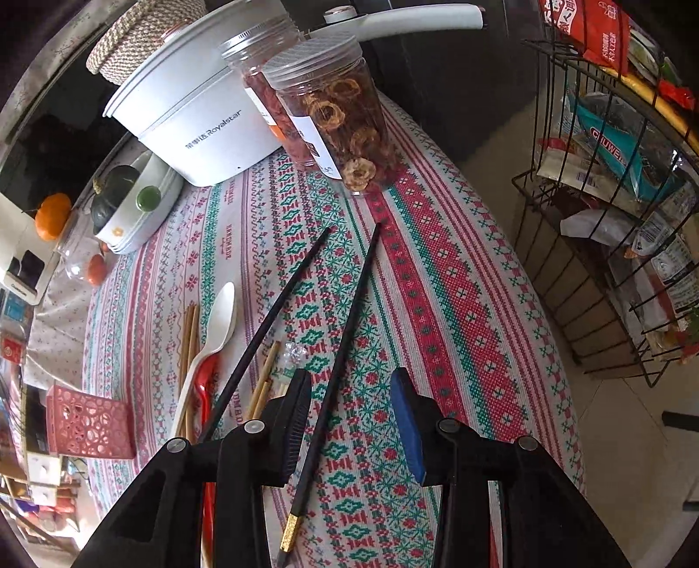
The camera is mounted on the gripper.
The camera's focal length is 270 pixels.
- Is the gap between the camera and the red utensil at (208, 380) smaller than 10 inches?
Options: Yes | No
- Yes
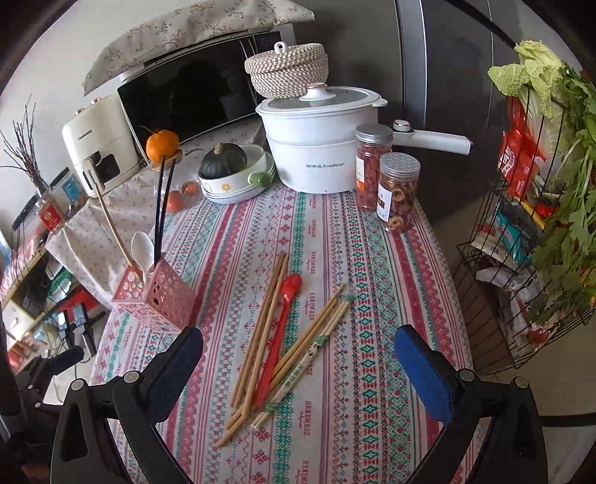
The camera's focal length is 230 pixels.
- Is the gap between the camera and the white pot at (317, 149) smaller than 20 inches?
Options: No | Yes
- Yes
